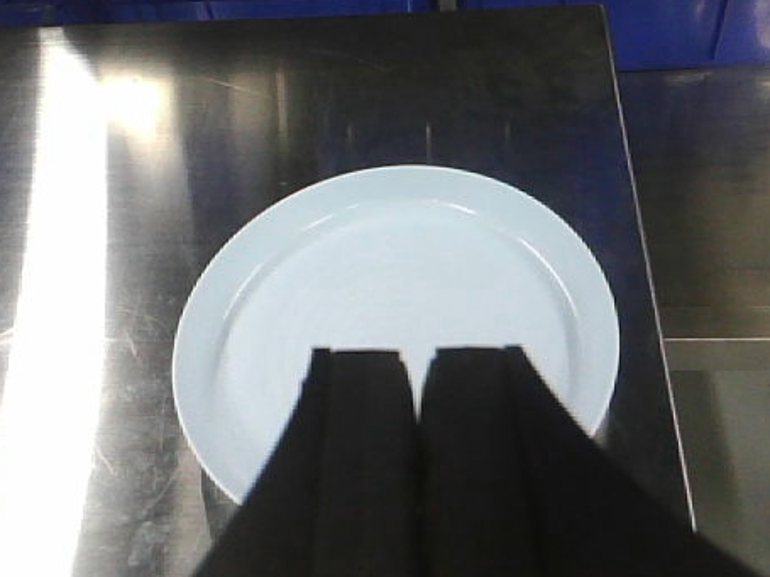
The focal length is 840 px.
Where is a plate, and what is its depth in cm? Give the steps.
Location: (415, 259)
Edges: (174, 359), (603, 277)
Size in pixels = √((603 - 174)² + (359 - 277)²) = 437 px
Actual size ≈ 18.6 cm
Depth = focal length × actual size / size in pixels = 840 × 18.6 / 437 = 35.8 cm
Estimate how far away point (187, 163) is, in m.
0.46
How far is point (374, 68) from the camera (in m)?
0.51
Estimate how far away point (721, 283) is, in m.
0.87
